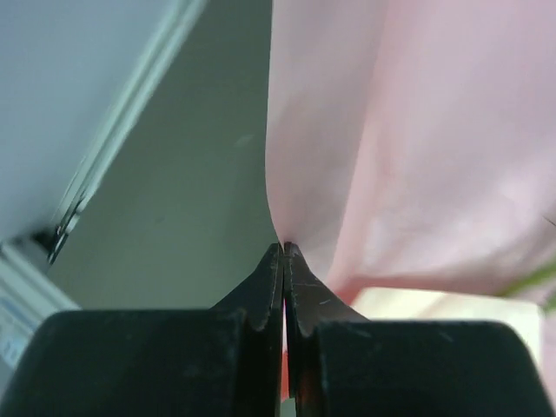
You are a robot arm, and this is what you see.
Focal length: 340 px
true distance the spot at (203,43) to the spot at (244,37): 3.5 cm
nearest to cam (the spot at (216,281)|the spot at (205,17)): The spot at (205,17)
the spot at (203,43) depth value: 27.6 cm
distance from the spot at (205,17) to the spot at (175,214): 16.8 cm
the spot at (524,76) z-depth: 22.8 cm
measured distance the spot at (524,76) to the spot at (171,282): 33.2 cm
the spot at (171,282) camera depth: 32.8 cm
